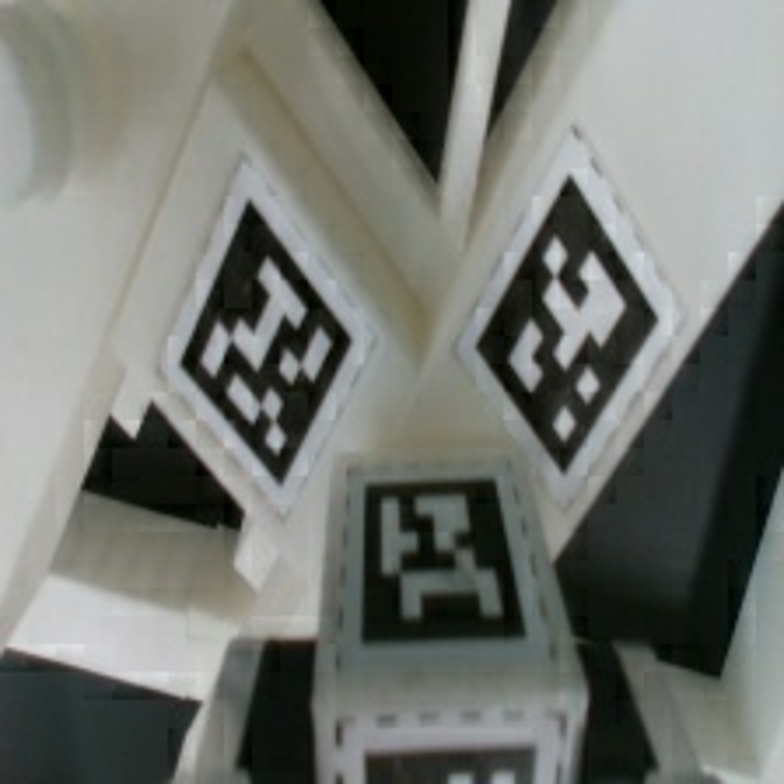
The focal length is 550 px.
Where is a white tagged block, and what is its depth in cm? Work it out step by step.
Position in the image: (446, 656)
Opposite edges: (323, 621), (565, 621)
Apparent size = 565 - 323 = 242 px
Physical size ≈ 2.8 cm
Depth = focal length * physical size / apparent size = 550 * 2.8 / 242 = 6.4 cm
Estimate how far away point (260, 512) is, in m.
0.095
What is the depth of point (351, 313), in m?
0.087
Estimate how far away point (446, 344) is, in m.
0.087
